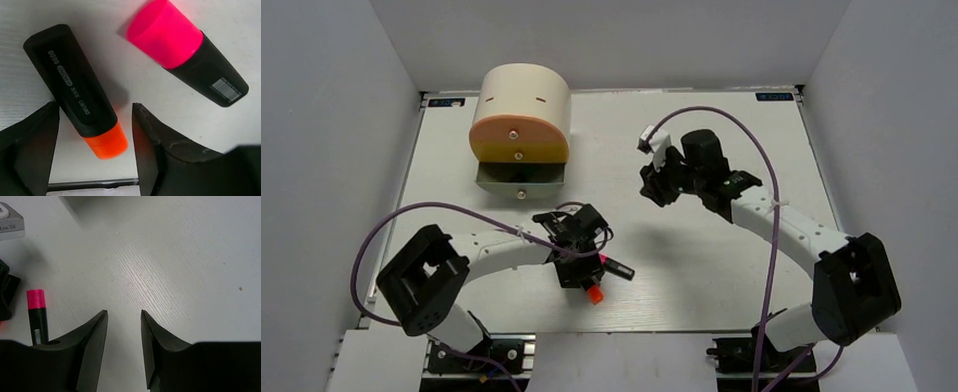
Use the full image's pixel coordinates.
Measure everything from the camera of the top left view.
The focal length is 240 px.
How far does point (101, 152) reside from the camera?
6.51 inches

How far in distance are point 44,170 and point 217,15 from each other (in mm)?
121

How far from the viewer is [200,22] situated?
13.3 centimetres

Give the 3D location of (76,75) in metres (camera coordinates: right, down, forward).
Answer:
(-0.028, -0.012, 0.122)

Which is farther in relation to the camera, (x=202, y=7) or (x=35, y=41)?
(x=202, y=7)

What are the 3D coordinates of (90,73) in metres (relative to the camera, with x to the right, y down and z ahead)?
(-0.022, -0.013, 0.127)

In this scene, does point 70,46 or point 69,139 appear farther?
point 69,139

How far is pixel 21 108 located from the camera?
0.141m

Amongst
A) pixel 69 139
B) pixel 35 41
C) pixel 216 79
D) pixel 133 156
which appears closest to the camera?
pixel 35 41

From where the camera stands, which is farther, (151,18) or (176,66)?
(176,66)

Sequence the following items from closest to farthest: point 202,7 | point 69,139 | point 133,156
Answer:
point 202,7 → point 69,139 → point 133,156

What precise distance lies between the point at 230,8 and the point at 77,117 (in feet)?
0.341

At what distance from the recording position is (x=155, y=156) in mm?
80

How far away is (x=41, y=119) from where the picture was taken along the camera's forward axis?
10.8 cm

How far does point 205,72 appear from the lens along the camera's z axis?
0.142 metres

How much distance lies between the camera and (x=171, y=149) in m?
0.080

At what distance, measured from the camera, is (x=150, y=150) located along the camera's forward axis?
0.089m

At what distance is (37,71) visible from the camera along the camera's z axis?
12.5 centimetres

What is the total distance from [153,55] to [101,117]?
0.161ft

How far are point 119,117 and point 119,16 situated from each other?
7.8 cm

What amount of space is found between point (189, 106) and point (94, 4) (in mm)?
111

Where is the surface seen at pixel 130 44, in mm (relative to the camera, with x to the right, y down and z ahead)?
(0, -29, 130)

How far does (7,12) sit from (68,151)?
118 mm
